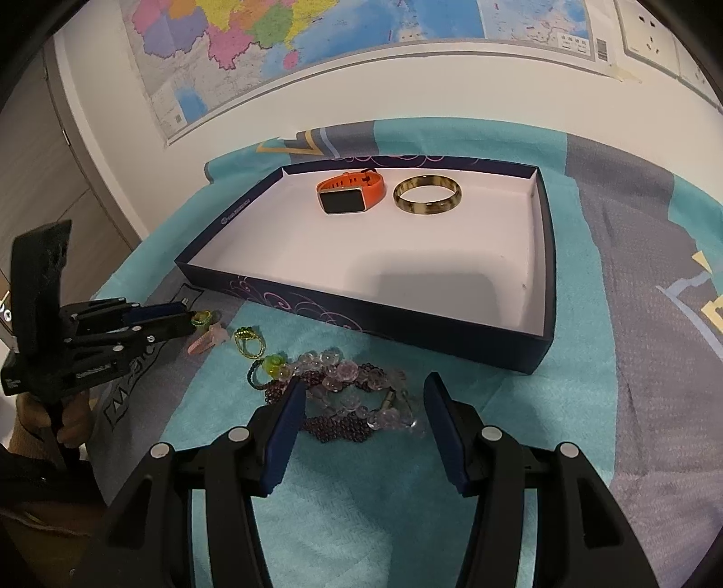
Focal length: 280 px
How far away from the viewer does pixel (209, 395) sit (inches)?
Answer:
The camera is 6.0 inches from pixel (209, 395).
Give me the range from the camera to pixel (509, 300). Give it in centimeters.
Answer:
Around 14.5 centimeters.
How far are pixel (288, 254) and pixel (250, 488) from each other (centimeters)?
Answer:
Around 19.2 centimeters.
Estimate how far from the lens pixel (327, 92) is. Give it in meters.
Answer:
Somewhere near 0.309 meters.
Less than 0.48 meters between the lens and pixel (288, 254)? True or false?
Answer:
true
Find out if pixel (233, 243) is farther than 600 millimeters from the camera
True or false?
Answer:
false
